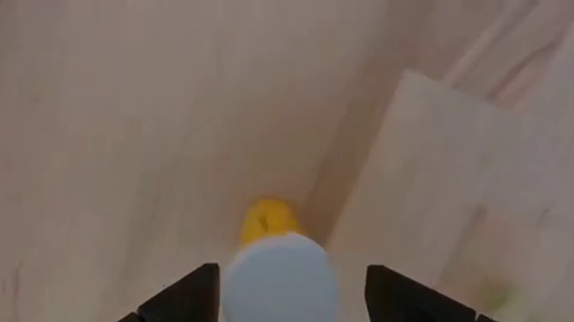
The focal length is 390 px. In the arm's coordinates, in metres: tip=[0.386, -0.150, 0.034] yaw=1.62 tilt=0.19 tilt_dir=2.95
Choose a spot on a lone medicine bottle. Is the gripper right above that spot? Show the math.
Lone medicine bottle: at (281, 286)
Going straight down, the gripper lands at: (298, 285)
Offset right in the picture ≈ -0.007 m
Offset up in the picture ≈ 0.007 m
Picture right, in the arm's axes = (cos(yaw), sin(yaw)) = (cos(1.62), sin(1.62)) = (-0.049, 0.999)
Picture up, in the arm's axes = (-sin(yaw), cos(yaw)) = (-0.999, -0.049)
Move = offset right · picture right + offset up · picture up = -0.007 · (-0.049, 0.999) + 0.007 · (-0.999, -0.049) = (-0.007, -0.007) m
Target = tip + move = (0.386, -0.150) + (-0.007, -0.007) = (0.379, -0.157) m
Distance to move = √((-0.007)² + (-0.007)²) = 0.010 m
Lined up (within 0.02 m)? 0.010 < 0.02, so yes
